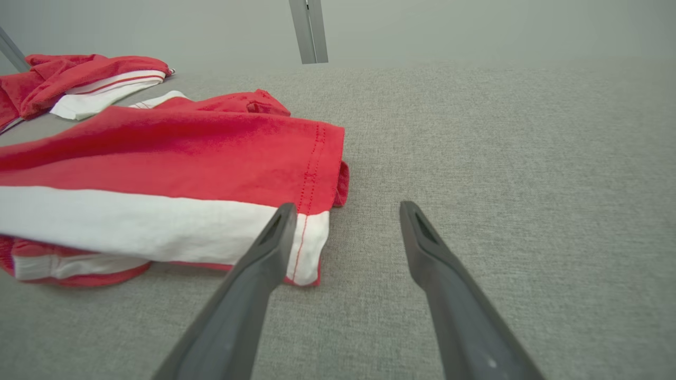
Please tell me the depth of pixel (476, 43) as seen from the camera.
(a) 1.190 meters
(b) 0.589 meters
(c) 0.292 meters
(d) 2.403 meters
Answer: b
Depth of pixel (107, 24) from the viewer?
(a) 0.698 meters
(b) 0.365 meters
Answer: a
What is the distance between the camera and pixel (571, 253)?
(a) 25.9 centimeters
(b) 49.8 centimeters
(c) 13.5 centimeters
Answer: c
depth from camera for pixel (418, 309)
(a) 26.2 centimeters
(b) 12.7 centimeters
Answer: b
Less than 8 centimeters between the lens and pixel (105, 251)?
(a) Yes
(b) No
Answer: b
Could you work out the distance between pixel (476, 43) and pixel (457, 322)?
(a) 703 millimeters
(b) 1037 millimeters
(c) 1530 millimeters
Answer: a
